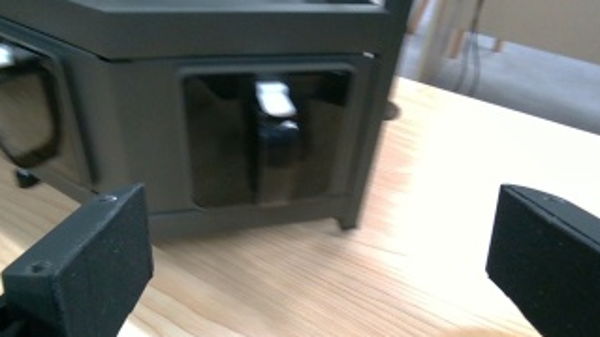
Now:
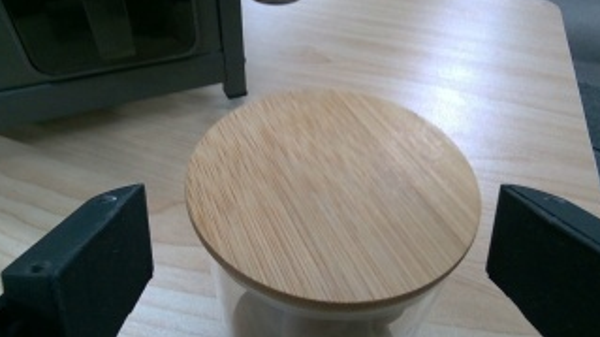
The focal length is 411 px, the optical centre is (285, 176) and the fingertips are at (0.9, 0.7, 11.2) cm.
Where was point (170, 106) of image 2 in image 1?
[289, 228]
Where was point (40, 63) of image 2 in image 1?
[201, 197]
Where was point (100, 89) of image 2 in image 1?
[241, 219]
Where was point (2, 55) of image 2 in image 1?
[171, 186]
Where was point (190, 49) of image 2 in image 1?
[323, 193]
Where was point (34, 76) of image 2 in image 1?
[192, 205]
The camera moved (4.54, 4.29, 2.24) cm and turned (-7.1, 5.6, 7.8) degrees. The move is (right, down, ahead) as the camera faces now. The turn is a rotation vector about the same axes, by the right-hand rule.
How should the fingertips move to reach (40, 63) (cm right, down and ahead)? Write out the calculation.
In image 1: (201, 197)
Lens distortion: small
Corrected for the turn = (201, 197) rotated by (7.1, -5.6, -7.8) degrees = (159, 160)
Disparity in x = 159 - 40 = 119 px
Pixels from centre = 159 - 285 = -126 px
Depth = (focal length × move right - pixels from centre × move ahead) / disparity = (411 × 4.54 - (-126) × 2.24) / 119 = (1865.94 - (-282.24)) / 119 = 2148.18 / 119 = 18.1 cm
Right of the camera ≈ -10.9 cm
Down from the camera ≈ -5.1 cm
Offset = (right, down, depth) - fingertips = (-10.9, -5.1, 18.1) - (0.9, 0.7, 11.2) = (-11.8, -5.8, 6.9) cm
Between the fingers? no
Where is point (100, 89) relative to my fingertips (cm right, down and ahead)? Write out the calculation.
In image 1: (241, 219)
Lens distortion: small
Corrected for the turn = (241, 219) rotated by (7.1, -5.6, -7.8) degrees = (203, 177)
Disparity in x = 203 - 100 = 103 px
Pixels from centre = 203 - 285 = -82 px
Depth = (focal length × move right - pixels from centre × move ahead) / disparity = (411 × 4.54 - (-82) × 2.24) / 103 = (1865.94 - (-183.68)) / 103 = 2049.62 / 103 = 19.9 cm
Right of the camera = (x - centre x) × depth / focal length = (100 - 285) × 19.9 / 411 = -9.0 cm
Down from the camera = (y - centre y) × depth / focal length = (89 - 176) × 19.9 / 411 = -4.2 cm
Offset = (right, down, depth) - fingertips = (-9.0, -4.2, 19.9) - (0.9, 0.7, 11.2) = (-9.9, -4.9, 8.7) cm
Between the fingers? no
